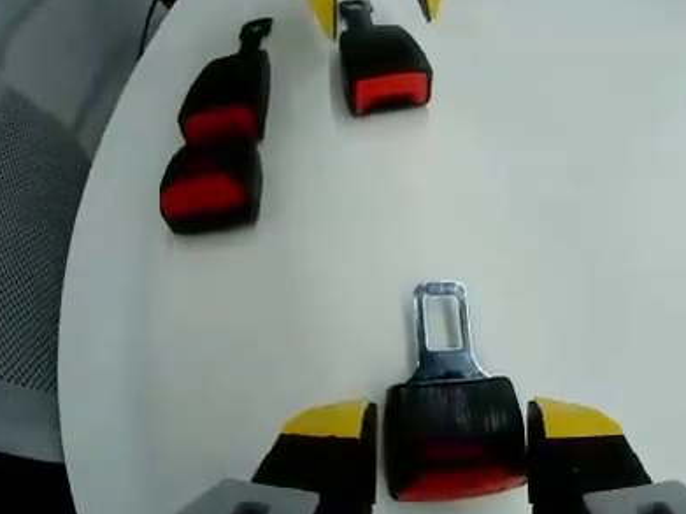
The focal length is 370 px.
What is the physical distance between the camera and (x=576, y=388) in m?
0.14

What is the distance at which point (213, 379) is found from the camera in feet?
0.52

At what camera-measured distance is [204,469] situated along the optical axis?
0.458 ft

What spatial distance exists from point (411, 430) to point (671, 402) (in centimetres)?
13.8

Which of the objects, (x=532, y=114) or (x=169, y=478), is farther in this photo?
(x=532, y=114)

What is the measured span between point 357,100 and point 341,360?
14.2 centimetres

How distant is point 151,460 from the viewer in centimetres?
14.2

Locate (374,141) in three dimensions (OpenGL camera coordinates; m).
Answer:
(0.017, 0.067, -0.210)

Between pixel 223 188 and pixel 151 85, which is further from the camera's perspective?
pixel 151 85

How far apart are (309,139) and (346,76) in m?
0.04

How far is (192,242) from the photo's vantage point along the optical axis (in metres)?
0.19

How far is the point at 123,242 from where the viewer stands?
0.20 metres

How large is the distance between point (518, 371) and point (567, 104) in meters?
0.20

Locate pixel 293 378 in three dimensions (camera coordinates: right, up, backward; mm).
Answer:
(-23, -51, -155)

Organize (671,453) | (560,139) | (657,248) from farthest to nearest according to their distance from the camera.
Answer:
(560,139) → (657,248) → (671,453)

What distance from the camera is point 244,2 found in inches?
12.77

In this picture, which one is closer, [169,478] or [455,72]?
[169,478]

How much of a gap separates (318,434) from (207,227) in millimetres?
128

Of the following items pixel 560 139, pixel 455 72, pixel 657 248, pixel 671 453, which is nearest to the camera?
pixel 671 453

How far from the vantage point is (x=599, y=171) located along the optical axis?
188mm

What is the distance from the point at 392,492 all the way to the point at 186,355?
0.11 m

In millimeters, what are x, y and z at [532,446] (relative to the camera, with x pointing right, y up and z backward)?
(51, -56, -87)

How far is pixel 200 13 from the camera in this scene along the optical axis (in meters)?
0.33
